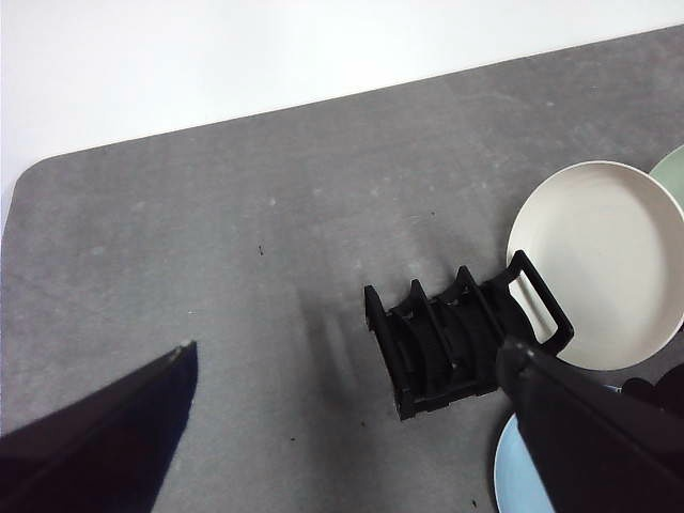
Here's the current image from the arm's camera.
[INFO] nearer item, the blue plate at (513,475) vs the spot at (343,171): The blue plate at (513,475)
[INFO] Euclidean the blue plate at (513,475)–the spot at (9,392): 21.6 inches
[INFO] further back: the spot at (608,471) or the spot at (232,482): The spot at (232,482)
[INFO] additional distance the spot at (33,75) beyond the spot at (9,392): 5.2 inches
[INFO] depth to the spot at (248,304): 23.6 inches
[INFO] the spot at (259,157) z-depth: 29.8 inches
